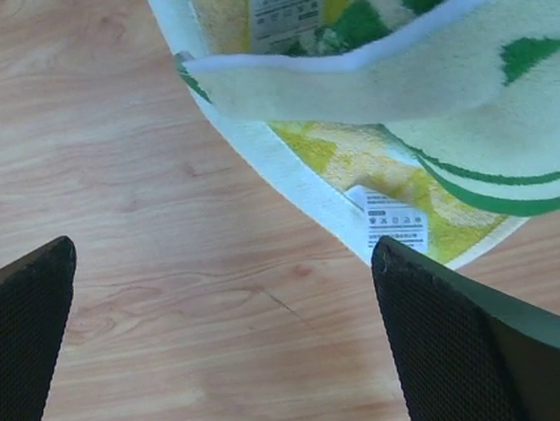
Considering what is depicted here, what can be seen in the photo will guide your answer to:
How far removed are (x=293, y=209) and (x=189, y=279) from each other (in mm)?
71

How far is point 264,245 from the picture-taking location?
27.4 centimetres

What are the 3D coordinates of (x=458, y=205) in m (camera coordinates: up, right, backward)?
(0.003, 0.087, -0.261)

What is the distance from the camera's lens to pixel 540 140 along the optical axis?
176 millimetres

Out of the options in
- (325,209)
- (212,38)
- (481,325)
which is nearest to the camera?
(481,325)

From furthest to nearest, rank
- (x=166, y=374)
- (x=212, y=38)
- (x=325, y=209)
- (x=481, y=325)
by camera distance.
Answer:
(x=166, y=374)
(x=325, y=209)
(x=212, y=38)
(x=481, y=325)

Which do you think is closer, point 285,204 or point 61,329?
point 61,329

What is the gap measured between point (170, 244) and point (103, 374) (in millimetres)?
108

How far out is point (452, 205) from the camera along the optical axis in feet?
0.856

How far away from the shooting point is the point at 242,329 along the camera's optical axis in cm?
30.1

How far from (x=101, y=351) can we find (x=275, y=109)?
0.205 metres

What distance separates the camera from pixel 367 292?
0.291 metres

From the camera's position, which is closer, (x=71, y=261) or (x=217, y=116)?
(x=71, y=261)

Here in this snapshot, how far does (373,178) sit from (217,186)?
77mm

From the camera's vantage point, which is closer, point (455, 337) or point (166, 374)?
point (455, 337)

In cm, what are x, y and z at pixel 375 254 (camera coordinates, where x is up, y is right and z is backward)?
(-1.3, 2.7, -15.3)

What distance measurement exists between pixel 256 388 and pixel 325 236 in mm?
117

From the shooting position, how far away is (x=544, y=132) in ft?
0.566

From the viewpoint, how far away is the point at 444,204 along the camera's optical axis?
0.857ft

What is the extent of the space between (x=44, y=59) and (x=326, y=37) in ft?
0.485

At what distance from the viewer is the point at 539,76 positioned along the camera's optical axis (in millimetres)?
151

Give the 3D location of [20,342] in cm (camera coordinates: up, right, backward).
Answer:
(-2.9, -5.6, -10.7)

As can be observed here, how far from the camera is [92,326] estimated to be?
297 mm
